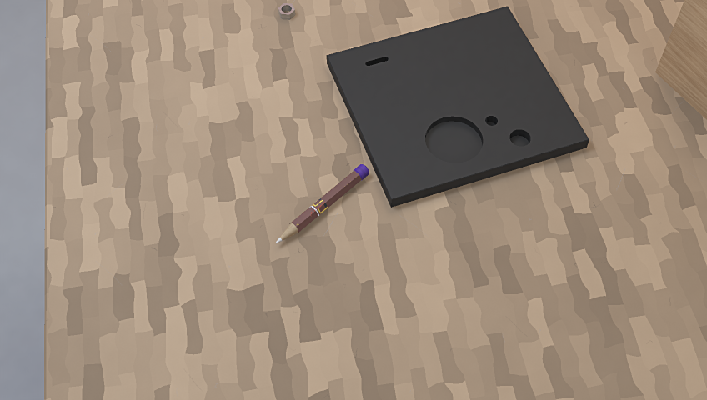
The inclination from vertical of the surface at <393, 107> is 90°.
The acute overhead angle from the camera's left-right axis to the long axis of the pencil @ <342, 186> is 45°.
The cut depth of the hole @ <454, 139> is 0.6 cm.
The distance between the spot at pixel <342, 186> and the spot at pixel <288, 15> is 18.6 cm.
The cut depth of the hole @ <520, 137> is 0.8 cm.
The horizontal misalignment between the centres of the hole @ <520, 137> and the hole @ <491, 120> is 2.7 cm.
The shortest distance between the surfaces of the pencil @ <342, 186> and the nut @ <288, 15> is 16.9 cm.
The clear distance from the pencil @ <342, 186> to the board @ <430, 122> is 0.5 cm.
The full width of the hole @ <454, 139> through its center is 4.5 cm.
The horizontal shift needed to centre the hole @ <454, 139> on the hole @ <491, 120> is 3.6 cm.
